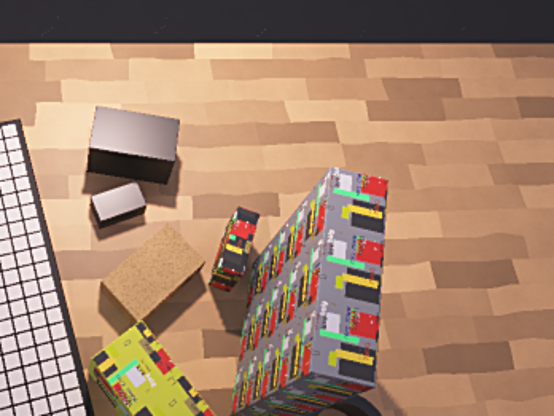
Check which of the box seen at x=234, y=249 and the spot at x=273, y=361 is farther from the camera.
A) the spot at x=273, y=361
B) the box seen at x=234, y=249
-> B)
Depth estimate for the spot at x=292, y=349, please.
A) 66.2 centimetres
B) 100.2 centimetres
-> A)
I'm wondering how far the spot at x=268, y=262 is from the spot at x=226, y=252.
A) 4.9 centimetres
B) 9.6 centimetres
-> A)
What distance separates the spot at x=226, y=252 from the camera?
A) 51.7 centimetres
B) 84.9 centimetres
-> B)
Guess how far the spot at x=268, y=262 is from the lens.
A) 234.2 centimetres
B) 390.8 centimetres
C) 140.3 centimetres
D) 84.1 centimetres
-> D)
